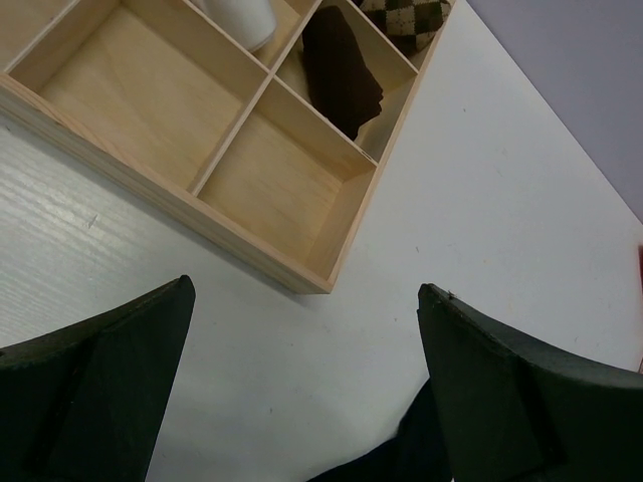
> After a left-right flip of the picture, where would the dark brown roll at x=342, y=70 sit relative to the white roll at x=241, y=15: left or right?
Left
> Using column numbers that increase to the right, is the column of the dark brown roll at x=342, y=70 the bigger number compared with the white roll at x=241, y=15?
Yes
